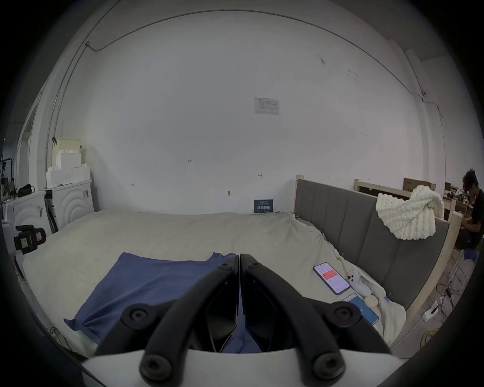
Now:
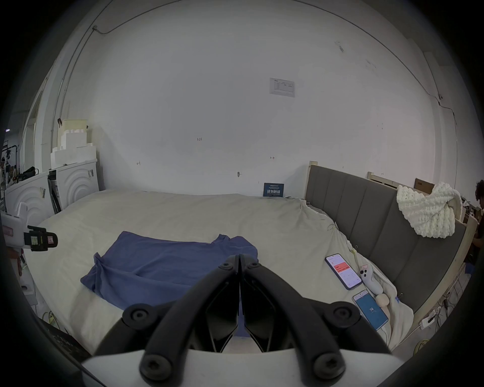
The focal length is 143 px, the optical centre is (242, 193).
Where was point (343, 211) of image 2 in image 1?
[329, 221]
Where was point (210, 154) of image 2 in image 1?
[200, 175]
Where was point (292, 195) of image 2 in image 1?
[281, 209]
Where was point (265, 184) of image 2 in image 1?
[255, 201]
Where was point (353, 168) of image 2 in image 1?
[340, 177]
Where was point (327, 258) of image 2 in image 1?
[315, 268]
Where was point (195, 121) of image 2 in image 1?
[186, 143]
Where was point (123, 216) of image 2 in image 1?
[121, 237]
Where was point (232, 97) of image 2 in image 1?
[219, 118]
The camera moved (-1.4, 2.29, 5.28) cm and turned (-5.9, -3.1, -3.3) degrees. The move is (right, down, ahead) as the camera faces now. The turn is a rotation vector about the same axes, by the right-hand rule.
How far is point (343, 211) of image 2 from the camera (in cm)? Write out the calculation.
Match in image 1: (329, 221)
Lens distortion: too large to triangulate
Depth ~ 61.4 cm
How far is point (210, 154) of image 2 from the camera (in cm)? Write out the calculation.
Match in image 1: (200, 175)
Lens distortion: small
With the camera's turn undone = (200, 175) rotated by (5.9, 3.1, 3.3) degrees = (209, 158)
Shift in y = 158 - 154 = 4 px, too small to triangulate
Depth ~ 114.0 cm
